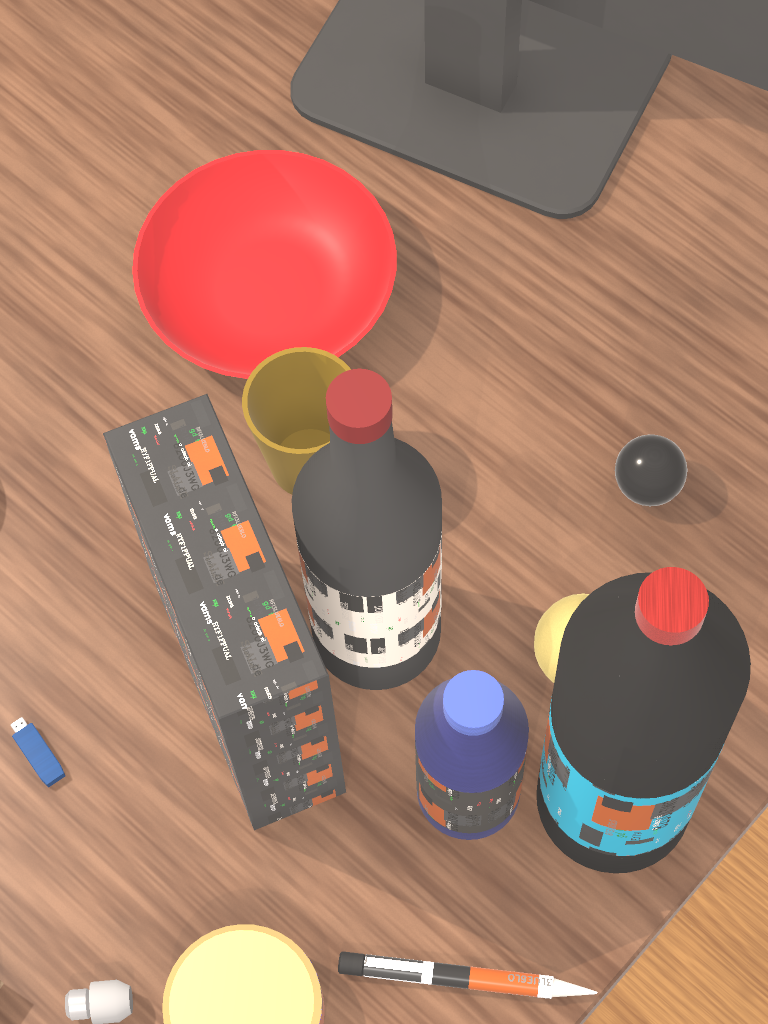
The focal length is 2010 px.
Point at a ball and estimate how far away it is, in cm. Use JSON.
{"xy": [651, 470], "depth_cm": 117.8}
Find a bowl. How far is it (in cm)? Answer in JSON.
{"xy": [263, 260], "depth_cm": 128.3}
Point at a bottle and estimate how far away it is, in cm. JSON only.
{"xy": [369, 541], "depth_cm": 98.6}
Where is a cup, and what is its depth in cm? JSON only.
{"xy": [290, 408], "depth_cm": 121.1}
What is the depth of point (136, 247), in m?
1.252
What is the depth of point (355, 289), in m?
1.266
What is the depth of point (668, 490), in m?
1.184
